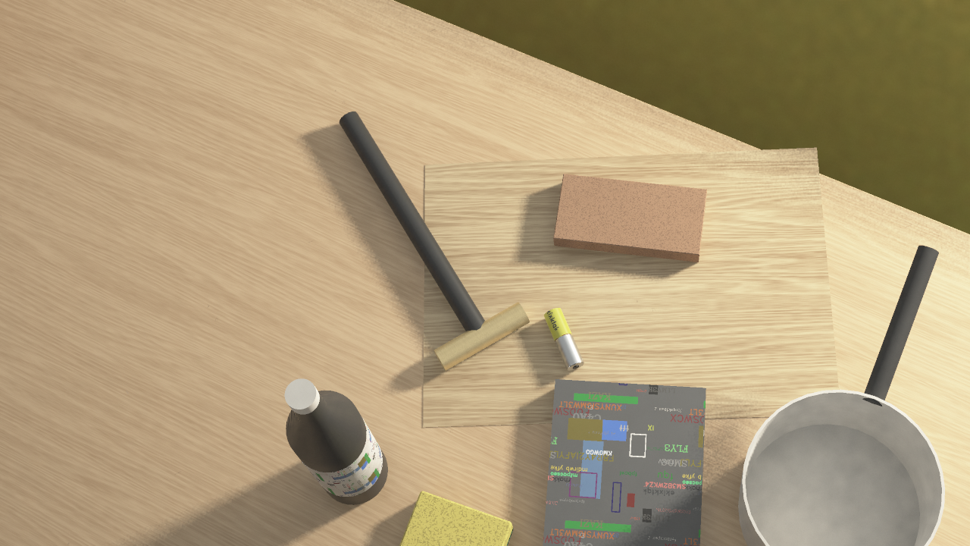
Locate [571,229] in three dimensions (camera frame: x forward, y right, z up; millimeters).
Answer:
(1790, 99, 50)

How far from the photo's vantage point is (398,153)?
1873 millimetres

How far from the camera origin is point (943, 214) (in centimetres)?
231.2

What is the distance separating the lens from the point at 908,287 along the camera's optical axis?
1615 millimetres

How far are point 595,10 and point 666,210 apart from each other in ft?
1.87

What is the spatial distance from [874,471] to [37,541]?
92.4 cm

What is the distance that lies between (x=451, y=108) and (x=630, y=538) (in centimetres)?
56.6

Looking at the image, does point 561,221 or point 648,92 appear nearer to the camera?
point 561,221

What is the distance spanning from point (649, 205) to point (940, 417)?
39.8 centimetres

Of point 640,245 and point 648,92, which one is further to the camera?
point 648,92

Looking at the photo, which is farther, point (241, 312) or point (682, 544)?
point (241, 312)

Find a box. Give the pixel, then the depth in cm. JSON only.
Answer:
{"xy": [630, 218], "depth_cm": 178.9}

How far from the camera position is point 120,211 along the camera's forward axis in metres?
1.88

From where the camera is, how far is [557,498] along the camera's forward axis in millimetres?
1681

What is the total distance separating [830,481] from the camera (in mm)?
1682

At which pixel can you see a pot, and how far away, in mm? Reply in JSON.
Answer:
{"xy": [847, 458], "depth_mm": 1689}

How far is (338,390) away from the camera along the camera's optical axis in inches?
69.78

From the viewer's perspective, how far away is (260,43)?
6.378 ft

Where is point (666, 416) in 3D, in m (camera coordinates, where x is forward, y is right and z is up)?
(1.703, 0.198, -0.157)
